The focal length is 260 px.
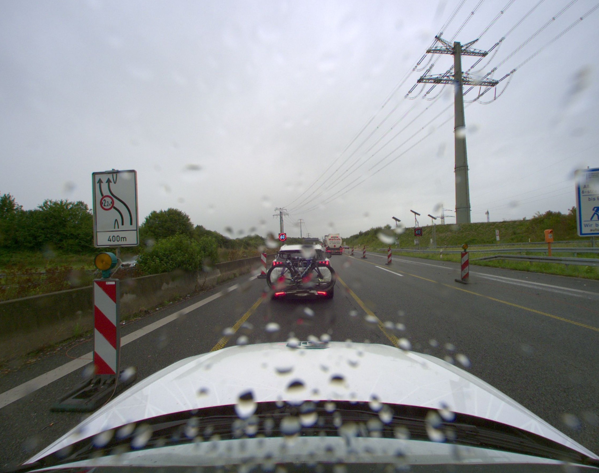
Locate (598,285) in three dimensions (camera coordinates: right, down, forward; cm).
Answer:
(994, 162, 833)

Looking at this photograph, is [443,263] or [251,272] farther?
[443,263]

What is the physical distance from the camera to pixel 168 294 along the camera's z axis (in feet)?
23.1

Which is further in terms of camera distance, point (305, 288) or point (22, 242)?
point (22, 242)

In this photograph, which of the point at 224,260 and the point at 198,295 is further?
the point at 224,260

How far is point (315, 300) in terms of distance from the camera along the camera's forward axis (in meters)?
6.01

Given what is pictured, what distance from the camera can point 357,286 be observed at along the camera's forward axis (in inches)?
361

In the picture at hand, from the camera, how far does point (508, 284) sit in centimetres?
896

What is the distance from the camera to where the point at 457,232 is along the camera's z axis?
6026 cm

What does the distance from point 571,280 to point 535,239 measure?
48.6 meters

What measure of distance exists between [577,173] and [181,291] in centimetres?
2337

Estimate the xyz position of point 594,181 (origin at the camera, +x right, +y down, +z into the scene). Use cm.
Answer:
(1838, -335, 1583)

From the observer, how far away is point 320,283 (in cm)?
612

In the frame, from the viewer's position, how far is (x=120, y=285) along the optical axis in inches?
115

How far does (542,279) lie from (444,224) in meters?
63.5

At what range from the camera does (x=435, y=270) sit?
46.0 feet

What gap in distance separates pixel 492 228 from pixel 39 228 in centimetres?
8708

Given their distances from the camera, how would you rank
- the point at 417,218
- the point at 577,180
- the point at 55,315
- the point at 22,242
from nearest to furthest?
the point at 55,315
the point at 577,180
the point at 417,218
the point at 22,242

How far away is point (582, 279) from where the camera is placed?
32.4 ft

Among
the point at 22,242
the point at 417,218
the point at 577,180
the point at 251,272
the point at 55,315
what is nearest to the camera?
the point at 55,315

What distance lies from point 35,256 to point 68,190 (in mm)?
53028

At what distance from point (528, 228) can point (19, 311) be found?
66.7 metres

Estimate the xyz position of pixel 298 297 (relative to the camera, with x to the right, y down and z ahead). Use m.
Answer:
(-0.02, 1.41, 5.99)
